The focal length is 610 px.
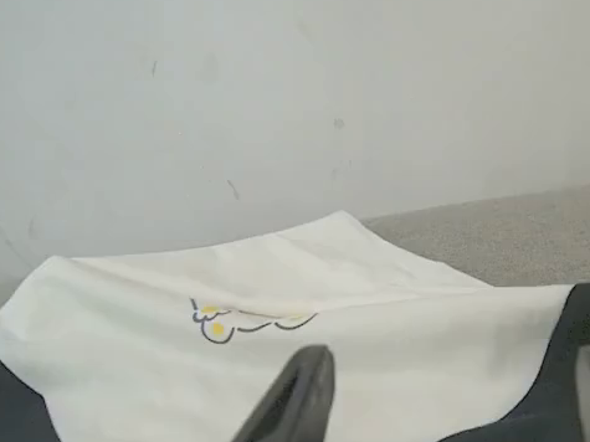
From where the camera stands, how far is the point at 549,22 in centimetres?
51.9

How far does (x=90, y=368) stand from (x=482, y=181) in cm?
40.1

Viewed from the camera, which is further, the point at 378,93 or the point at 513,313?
the point at 378,93

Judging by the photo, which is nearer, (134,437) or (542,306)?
(542,306)

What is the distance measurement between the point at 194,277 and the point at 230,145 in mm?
285

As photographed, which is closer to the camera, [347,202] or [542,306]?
[542,306]

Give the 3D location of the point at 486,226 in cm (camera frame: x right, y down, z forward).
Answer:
(12.9, 0.3, 40.8)

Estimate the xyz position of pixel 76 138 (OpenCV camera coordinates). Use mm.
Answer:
(-203, -76, 670)

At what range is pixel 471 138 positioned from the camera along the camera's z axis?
57.9cm

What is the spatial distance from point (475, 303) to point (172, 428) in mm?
145

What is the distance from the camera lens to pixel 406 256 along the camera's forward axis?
37.8 cm

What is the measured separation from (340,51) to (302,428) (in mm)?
519

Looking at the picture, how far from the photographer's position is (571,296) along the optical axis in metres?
0.230

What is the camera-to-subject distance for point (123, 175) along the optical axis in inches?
26.69

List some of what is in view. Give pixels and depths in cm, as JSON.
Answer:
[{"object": "pale wall", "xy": [411, 5], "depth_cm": 54.2}]

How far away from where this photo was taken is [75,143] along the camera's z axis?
2.206 ft

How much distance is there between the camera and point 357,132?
60.2 cm

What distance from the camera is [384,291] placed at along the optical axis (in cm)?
33.9
